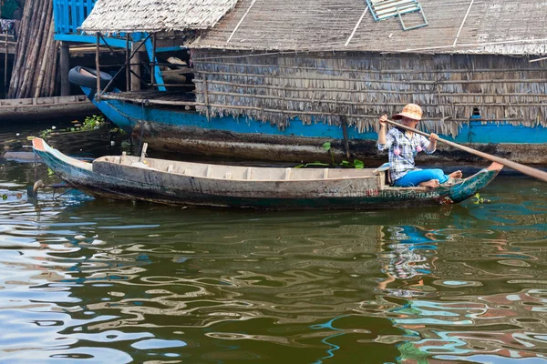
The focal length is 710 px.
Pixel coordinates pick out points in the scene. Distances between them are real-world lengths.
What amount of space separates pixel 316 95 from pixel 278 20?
1662mm

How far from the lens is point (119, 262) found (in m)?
7.78

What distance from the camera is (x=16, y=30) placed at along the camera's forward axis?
19750mm

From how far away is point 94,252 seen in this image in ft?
26.8

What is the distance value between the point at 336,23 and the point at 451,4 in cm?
201

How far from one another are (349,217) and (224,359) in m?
4.42

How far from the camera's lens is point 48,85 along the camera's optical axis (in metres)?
19.0

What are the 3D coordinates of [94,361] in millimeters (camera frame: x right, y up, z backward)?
(-1348, -1355, -5316)

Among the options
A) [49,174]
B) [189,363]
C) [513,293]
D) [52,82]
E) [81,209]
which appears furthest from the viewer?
[52,82]

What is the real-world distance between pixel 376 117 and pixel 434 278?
5579 mm

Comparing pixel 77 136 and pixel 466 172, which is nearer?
pixel 466 172

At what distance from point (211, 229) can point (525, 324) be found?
441 cm

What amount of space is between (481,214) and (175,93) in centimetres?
828

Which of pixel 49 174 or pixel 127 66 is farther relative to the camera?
pixel 127 66

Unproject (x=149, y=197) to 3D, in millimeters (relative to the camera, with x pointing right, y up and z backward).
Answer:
(-1830, -235, -10391)

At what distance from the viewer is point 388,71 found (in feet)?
39.3

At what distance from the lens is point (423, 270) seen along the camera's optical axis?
724cm

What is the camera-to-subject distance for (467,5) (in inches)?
477

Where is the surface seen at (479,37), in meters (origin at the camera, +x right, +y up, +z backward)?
(3.31, 2.33, -11.38)

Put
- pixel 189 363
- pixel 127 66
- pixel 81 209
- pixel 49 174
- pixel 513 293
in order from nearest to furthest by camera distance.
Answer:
pixel 189 363, pixel 513 293, pixel 81 209, pixel 49 174, pixel 127 66

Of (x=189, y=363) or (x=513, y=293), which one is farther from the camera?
(x=513, y=293)

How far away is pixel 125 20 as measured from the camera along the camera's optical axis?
46.1ft

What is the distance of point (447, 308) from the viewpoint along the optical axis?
6.19m
